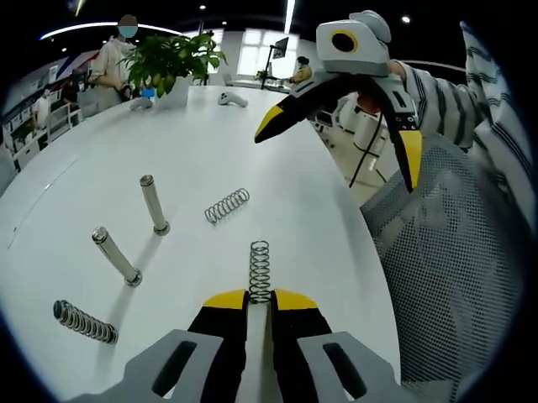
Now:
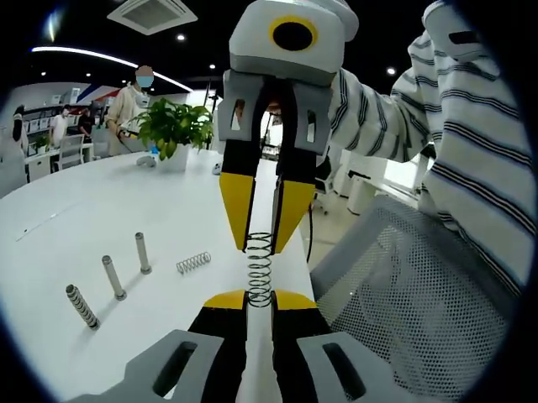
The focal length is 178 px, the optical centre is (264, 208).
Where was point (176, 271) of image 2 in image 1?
[205, 221]
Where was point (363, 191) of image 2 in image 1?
[370, 127]
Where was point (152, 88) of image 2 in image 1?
[137, 39]
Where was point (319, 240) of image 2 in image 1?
hidden
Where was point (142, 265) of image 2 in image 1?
[155, 223]
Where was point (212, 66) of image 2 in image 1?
[202, 7]
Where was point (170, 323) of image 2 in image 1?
hidden
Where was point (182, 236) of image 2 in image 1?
[202, 172]
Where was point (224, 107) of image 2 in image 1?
moved
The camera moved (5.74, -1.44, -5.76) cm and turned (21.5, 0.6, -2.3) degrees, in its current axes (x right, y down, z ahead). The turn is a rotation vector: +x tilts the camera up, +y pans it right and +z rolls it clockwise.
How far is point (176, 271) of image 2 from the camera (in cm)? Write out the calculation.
Match in image 1: (205, 221)
Lens distortion: too large to triangulate
Estimated depth ≈ 21.2 cm
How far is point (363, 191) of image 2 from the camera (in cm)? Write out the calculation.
Match in image 1: (370, 127)
Lens distortion: too large to triangulate
Estimated depth ≈ 308.7 cm
